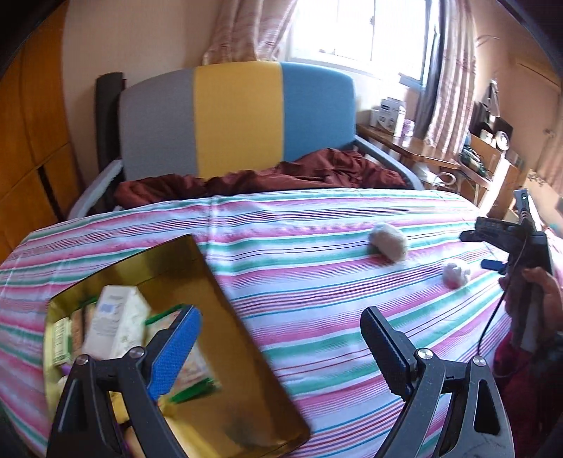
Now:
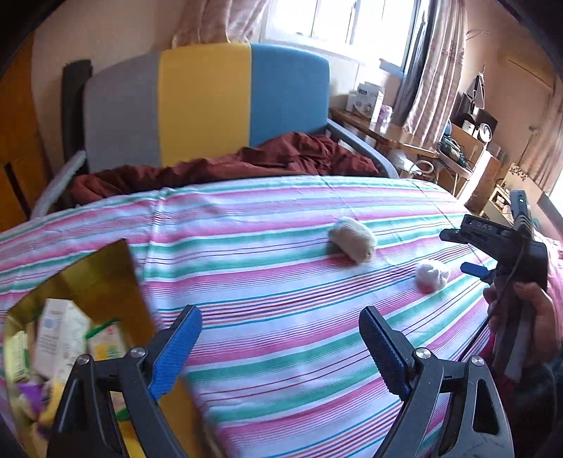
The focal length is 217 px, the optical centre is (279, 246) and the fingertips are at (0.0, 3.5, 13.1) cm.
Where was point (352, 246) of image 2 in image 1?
[389, 246]
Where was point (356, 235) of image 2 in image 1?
[392, 237]
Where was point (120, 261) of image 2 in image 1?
[185, 255]
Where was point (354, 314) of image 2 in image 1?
[392, 303]
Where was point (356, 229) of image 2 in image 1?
[392, 232]
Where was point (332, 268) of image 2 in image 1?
[373, 265]
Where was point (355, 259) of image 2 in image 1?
[391, 258]
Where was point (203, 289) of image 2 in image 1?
[265, 281]
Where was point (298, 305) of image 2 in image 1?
[348, 295]
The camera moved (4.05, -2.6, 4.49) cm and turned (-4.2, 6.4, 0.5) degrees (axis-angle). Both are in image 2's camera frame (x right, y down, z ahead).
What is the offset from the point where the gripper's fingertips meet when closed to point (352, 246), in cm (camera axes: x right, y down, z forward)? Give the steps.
Match in image 1: (389, 246)
Lens distortion: small
With the camera's turn undone = (389, 246) rotated by (4.2, -6.4, -0.5) degrees = (360, 230)
Disparity in y = 230 - 246 = -16 px
Pixels from centre = 230 - 246 = -16 px
Depth = (focal length * move down - pixels from centre * move ahead) / disparity = (217 * (-2.6) - (-16) * 4.49) / (-16) = (-564.2 - (-71.84)) / (-16) = -492.36 / (-16) = 30.8 cm
Right of the camera: about 10.8 cm
Down from the camera: about 0.0 cm
Offset = (right, down, depth) - fingertips = (10.8, 0.0, 30.8) - (0.0, 3.5, 13.1) = (10.8, -3.5, 17.7) cm
Would closing now pinch that exact spot? no
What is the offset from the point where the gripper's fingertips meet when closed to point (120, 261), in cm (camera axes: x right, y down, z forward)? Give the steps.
Match in image 1: (185, 255)
Lens distortion: too large to triangulate
Estimated depth: about 23.1 cm
Right of the camera: about -21.2 cm
Down from the camera: about 2.0 cm
Offset = (right, down, depth) - fingertips = (-21.2, 2.0, 23.1) - (0.0, 3.5, 13.1) = (-21.2, -1.5, 10.0) cm
Would closing now pinch that exact spot? no
